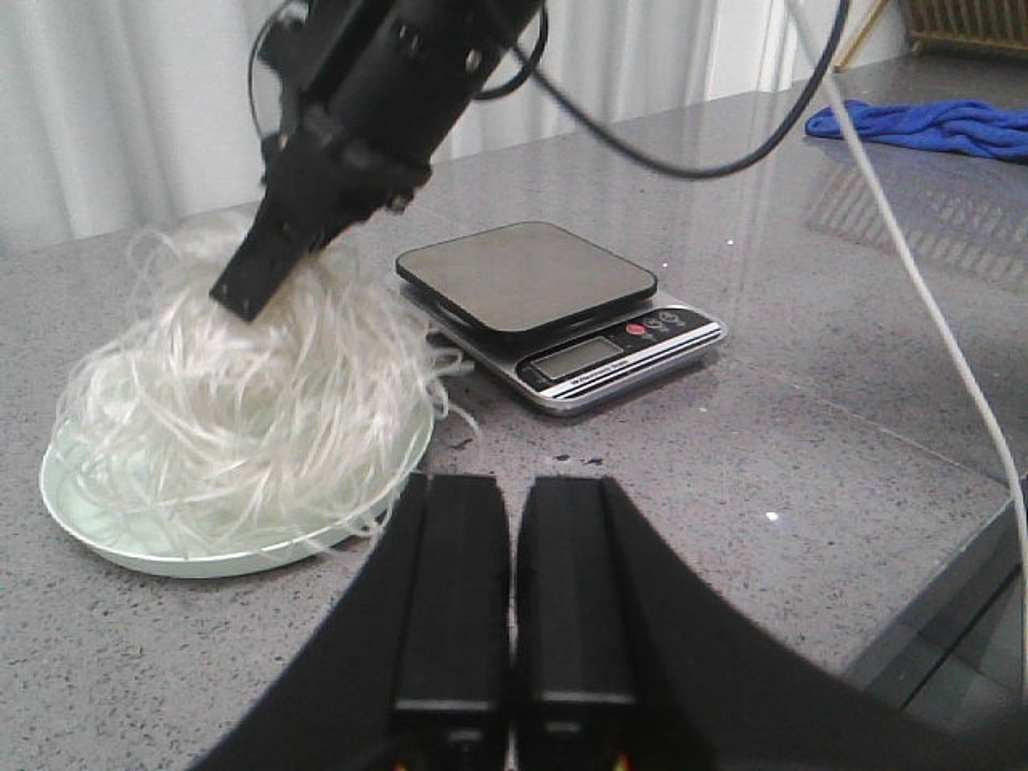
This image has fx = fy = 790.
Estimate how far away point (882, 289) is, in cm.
58.6
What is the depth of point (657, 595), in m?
0.083
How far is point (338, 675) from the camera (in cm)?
7.2
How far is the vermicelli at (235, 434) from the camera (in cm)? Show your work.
Actual size ≈ 14.8 cm
Endpoints: (163, 575), (329, 254)
Size in pixels = √((329 - 163)² + (575 - 254)²) = 361 px
Depth = focal length · actual size / size in pixels = 790 · 14.8 / 361 = 32.4 cm
